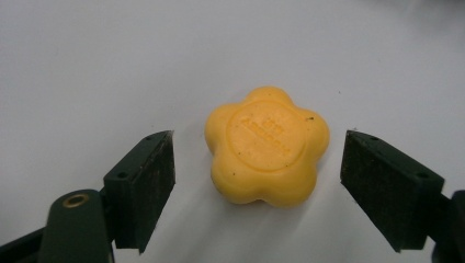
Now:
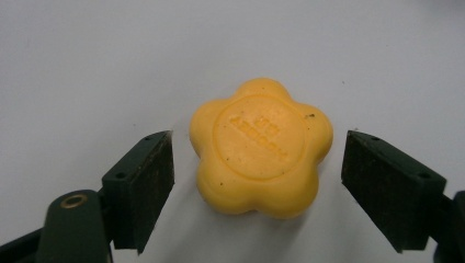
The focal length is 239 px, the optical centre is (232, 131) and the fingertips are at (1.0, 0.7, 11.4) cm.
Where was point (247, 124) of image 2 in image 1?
[256, 124]
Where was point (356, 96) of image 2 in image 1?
[352, 104]
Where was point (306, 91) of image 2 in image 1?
[307, 99]
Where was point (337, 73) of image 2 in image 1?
[334, 84]
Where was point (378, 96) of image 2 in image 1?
[372, 104]
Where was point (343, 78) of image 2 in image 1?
[340, 88]
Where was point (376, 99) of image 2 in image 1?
[370, 106]
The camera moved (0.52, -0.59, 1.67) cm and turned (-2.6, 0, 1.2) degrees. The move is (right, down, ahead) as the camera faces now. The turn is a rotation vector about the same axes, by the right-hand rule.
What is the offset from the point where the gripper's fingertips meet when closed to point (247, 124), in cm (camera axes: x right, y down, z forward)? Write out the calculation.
Match in image 1: (256, 124)
Lens distortion: small
With the camera's turn undone = (256, 124) rotated by (2.6, 0, -1.2) degrees = (256, 113)
Shift in y = 113 - 124 = -11 px
Pixels from centre = 113 - 131 = -18 px
Depth = (focal length * move down - pixels from centre * move ahead) / shift = (239 * (-0.59) - (-18) * 1.67) / (-11) = (-141.01 - (-30.06)) / (-11) = -110.95 / (-11) = 10.1 cm
Right of the camera = (x - centre x) * depth / focal length = (247 - 232) * 10.1 / 239 = 0.6 cm
Down from the camera = (y - centre y) * depth / focal length = (124 - 131) * 10.1 / 239 = -0.3 cm
From the fingertips = (right, down, depth) - fingertips = (0.6, -0.3, 10.1) - (1.0, 0.7, 11.4) = (-0.4, -1.0, -1.3) cm
Is that point where the fingertips would close? maybe
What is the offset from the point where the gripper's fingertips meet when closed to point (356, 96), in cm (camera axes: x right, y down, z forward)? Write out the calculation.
Match in image 1: (352, 104)
Lens distortion: small
With the camera's turn undone = (352, 104) rotated by (2.6, 0, -1.2) degrees = (352, 90)
Shift in y = 90 - 96 = -6 px, too small to triangulate
Depth ~ 14.3 cm
Right of the camera = (x - centre x) * depth / focal length = (356 - 232) * 14.3 / 239 = 7.4 cm
Down from the camera = (y - centre y) * depth / focal length = (96 - 131) * 14.3 / 239 = -2.1 cm
From the fingertips = (right, down, depth) - fingertips = (7.4, -2.1, 14.3) - (1.0, 0.7, 11.4) = (6.4, -2.8, 2.9) cm
Is that point where the fingertips would close? no
